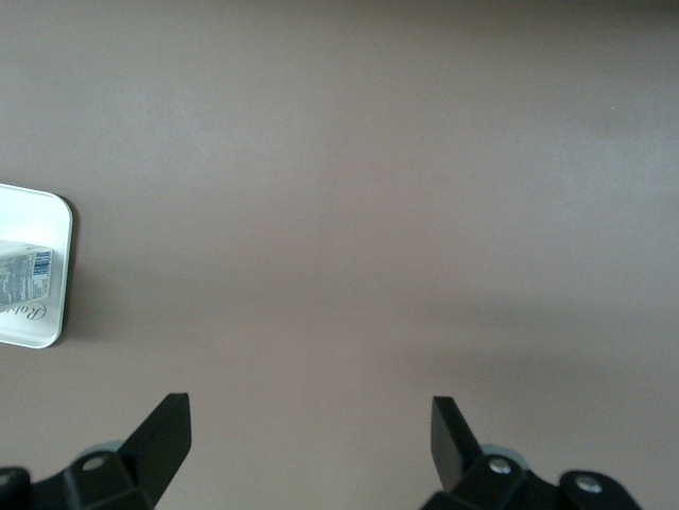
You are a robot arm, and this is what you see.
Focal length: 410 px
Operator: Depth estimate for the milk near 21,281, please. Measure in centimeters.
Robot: 52.6cm
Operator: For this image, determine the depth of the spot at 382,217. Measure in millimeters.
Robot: 545mm
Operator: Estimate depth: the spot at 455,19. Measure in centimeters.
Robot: 50.9cm
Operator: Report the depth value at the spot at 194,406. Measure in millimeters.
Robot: 591mm
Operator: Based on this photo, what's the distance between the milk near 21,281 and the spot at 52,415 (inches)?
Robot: 8.5in
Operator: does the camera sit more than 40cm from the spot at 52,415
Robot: yes
